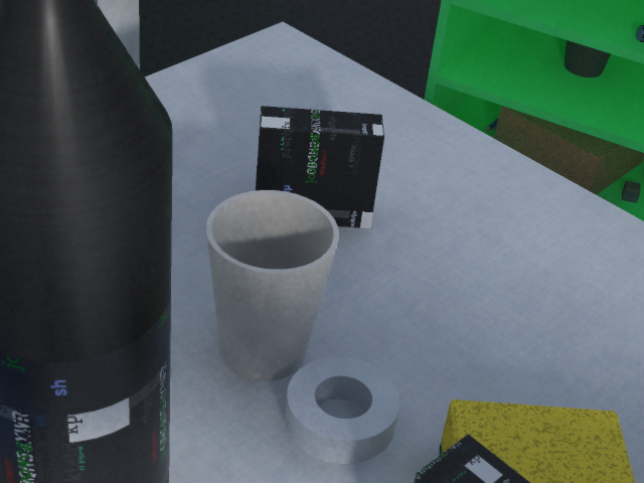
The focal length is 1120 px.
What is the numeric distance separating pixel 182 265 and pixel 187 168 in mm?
107

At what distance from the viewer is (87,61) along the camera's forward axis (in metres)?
0.379

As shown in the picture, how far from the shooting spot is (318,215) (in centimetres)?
62.8

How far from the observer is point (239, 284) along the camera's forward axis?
591 millimetres

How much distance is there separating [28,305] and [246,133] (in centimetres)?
44.7

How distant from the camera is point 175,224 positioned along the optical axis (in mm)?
750

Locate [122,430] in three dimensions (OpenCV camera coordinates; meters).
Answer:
(-0.083, 0.079, 0.468)

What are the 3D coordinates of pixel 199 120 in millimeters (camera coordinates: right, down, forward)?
(-93, -92, 851)

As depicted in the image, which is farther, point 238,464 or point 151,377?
point 238,464

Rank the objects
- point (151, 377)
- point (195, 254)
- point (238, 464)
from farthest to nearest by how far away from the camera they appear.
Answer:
point (195, 254) → point (238, 464) → point (151, 377)

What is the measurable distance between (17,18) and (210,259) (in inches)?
9.93

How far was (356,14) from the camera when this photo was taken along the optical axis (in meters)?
2.763

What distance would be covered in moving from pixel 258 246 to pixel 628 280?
263 mm

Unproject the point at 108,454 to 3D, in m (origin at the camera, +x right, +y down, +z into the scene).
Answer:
(-0.090, 0.090, 0.472)

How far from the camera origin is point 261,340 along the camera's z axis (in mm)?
619

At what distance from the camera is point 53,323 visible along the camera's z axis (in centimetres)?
41.7

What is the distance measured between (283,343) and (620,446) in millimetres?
189

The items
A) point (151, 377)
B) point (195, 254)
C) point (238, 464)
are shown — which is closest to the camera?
point (151, 377)

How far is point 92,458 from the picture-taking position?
469mm

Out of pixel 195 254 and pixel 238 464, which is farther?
pixel 195 254

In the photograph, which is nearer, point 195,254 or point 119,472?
point 119,472

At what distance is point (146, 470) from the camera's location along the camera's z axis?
0.499 m

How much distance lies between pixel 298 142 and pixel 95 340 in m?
0.317
